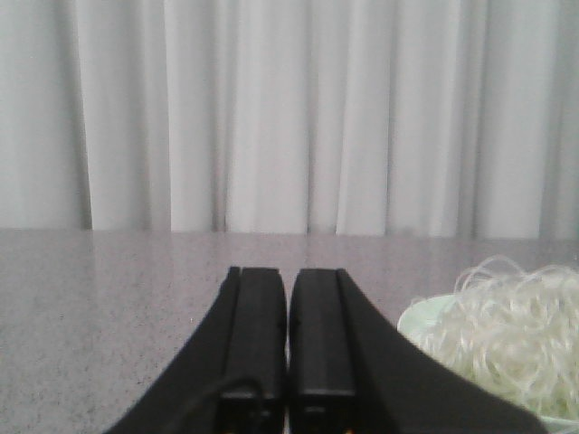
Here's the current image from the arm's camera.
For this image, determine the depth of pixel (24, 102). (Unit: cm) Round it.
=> 72 centimetres
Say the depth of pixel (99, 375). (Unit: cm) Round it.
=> 34 centimetres
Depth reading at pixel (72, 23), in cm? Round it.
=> 72 centimetres
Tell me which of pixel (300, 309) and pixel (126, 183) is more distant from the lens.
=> Pixel (126, 183)
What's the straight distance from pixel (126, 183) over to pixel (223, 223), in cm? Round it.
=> 18 centimetres
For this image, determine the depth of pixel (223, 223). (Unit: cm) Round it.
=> 78 centimetres
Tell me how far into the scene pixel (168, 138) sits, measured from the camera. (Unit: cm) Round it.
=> 74 centimetres
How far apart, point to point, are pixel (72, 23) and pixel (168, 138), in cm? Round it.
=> 23 centimetres
